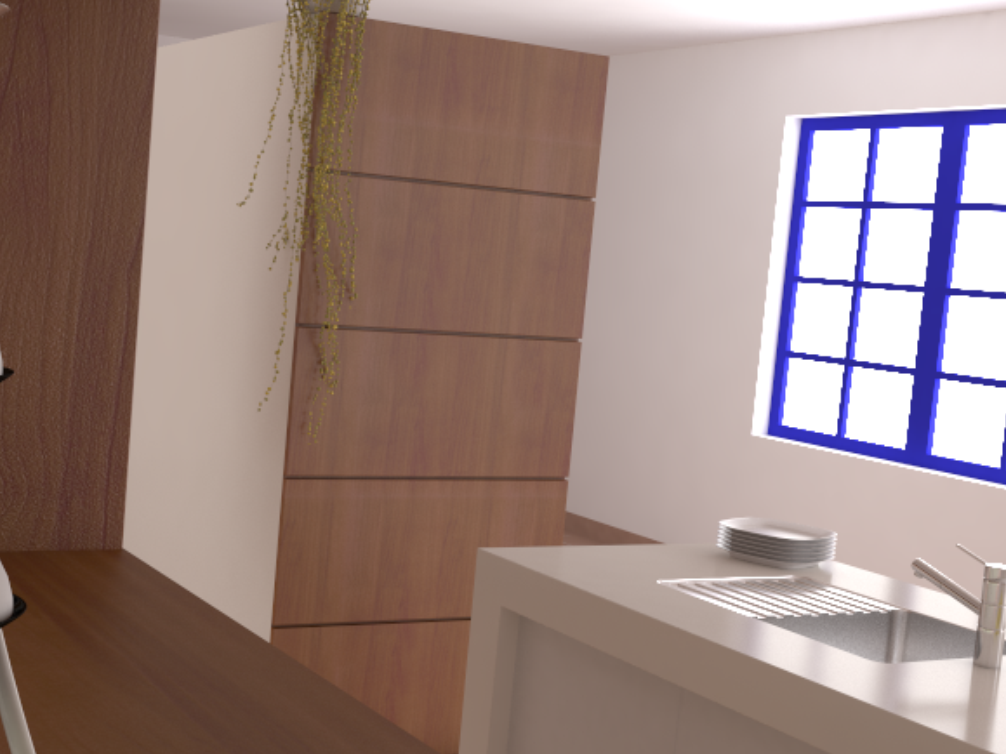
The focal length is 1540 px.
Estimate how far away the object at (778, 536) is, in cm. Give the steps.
Endpoints: (718, 535), (836, 539)
Real size ≈ 26.3 cm
Size in pixels = √((836 − 718)² + (539 − 535)²) = 118 px
Depth = focal length × real size / size in pixels = 1540 × 26.3 / 118 = 343.2 cm
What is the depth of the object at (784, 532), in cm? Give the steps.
Endpoints: (718, 534), (836, 532)
Real size ≈ 26.2 cm
Size in pixels = √((836 − 718)² + (534 − 532)²) = 118 px
Depth = focal length × real size / size in pixels = 1540 × 26.2 / 118 = 341.9 cm
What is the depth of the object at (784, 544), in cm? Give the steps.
Endpoints: (718, 541), (835, 547)
Real size ≈ 26.1 cm
Size in pixels = √((835 − 718)² + (547 − 541)²) = 117 px
Depth = focal length × real size / size in pixels = 1540 × 26.1 / 117 = 343.5 cm
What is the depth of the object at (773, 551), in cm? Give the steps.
Endpoints: (719, 546), (835, 542)
Real size ≈ 25.7 cm
Size in pixels = √((835 − 719)² + (546 − 542)²) = 116 px
Depth = focal length × real size / size in pixels = 1540 × 25.7 / 116 = 341.2 cm
